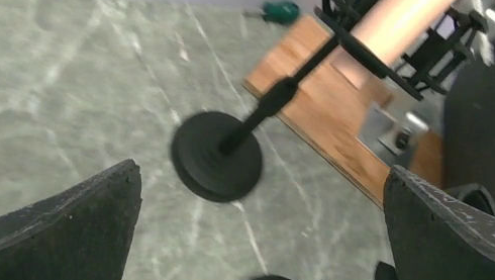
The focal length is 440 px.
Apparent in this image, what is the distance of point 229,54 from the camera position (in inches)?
23.22

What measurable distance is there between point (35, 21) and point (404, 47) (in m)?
0.391

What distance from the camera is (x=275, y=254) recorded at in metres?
0.473

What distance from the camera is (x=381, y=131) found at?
0.641 meters

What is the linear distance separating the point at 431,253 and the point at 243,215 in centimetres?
38.2

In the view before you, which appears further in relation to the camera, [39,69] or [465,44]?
[39,69]

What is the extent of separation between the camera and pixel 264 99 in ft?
1.320

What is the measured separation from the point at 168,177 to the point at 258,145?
0.117m

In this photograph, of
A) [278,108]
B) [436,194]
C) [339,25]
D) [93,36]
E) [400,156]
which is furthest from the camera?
[400,156]

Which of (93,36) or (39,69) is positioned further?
(93,36)

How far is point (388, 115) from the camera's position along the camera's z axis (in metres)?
0.604

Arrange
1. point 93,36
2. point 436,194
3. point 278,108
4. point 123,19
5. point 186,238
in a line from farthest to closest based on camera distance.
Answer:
point 123,19 → point 93,36 → point 186,238 → point 278,108 → point 436,194

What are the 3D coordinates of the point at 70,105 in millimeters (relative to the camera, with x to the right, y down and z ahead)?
(-174, -34, 441)

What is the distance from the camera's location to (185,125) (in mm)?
480

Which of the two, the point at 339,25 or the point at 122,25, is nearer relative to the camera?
the point at 339,25

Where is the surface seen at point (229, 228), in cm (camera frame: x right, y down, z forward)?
(-1.7, 9.1, 46.1)

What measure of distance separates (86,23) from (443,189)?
1.780 ft

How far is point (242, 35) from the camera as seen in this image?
62.3cm

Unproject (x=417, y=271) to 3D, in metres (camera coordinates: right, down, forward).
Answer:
(0.044, 0.034, 0.112)

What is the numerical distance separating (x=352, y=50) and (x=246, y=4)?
447 mm

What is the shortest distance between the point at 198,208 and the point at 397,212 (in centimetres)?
34.2

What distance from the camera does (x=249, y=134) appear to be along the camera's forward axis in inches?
17.52

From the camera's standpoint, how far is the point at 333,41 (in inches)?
13.14
